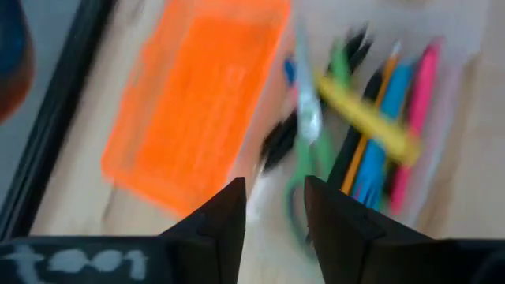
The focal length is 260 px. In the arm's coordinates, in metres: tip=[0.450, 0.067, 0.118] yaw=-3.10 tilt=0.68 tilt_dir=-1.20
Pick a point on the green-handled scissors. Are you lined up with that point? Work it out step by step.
Green-handled scissors: pixel (308, 150)
Going straight down, the gripper lands at: (301, 204)
Error right in the picture ≈ 0.010 m
Error up in the picture ≈ 0.039 m
Picture right, in the arm's axes = (cos(yaw), sin(yaw)) = (cos(-3.10), sin(-3.10)) = (-0.999, -0.042)
Picture up, in the arm's axes = (-sin(yaw), cos(yaw)) = (0.042, -0.999)
Move = error right × picture right + error up × picture up = 0.010 × (-0.999, -0.042) + 0.039 × (0.042, -0.999) = (-0.008, -0.039) m
New position = tip + move = (0.450, 0.067) + (-0.008, -0.039) = (0.442, 0.028) m
Length of the move = √((-0.008)² + (-0.039)²) = 0.040 m
Lined up (within 0.02 m)? 0.040 ≥ 0.02, so no
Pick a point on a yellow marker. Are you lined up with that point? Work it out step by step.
Yellow marker: pixel (368, 118)
Going straight down, the gripper lands at: (301, 204)
Error right in the picture ≈ 0.052 m
Error up in the picture ≈ 0.053 m
Picture right, in the arm's axes = (cos(yaw), sin(yaw)) = (cos(-3.10), sin(-3.10)) = (-0.999, -0.042)
Picture up, in the arm's axes = (-sin(yaw), cos(yaw)) = (0.042, -0.999)
Move = error right × picture right + error up × picture up = 0.052 × (-0.999, -0.042) + 0.053 × (0.042, -0.999) = (-0.050, -0.055) m
New position = tip + move = (0.450, 0.067) + (-0.050, -0.055) = (0.400, 0.012) m
Length of the move = √((-0.050)² + (-0.055)²) = 0.074 m
Lined up (within 0.02 m)? 0.074 ≥ 0.02, so no
